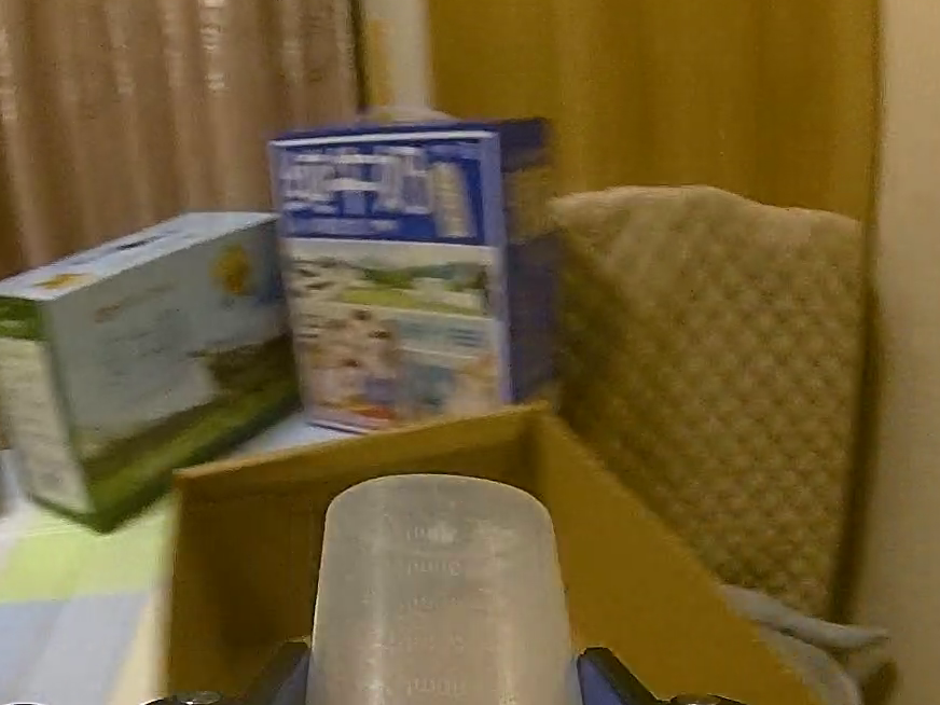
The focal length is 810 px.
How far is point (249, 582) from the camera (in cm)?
47.0
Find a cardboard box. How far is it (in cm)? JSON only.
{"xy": [422, 252], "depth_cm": 62.7}
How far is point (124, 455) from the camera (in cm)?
63.0
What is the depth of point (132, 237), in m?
0.695
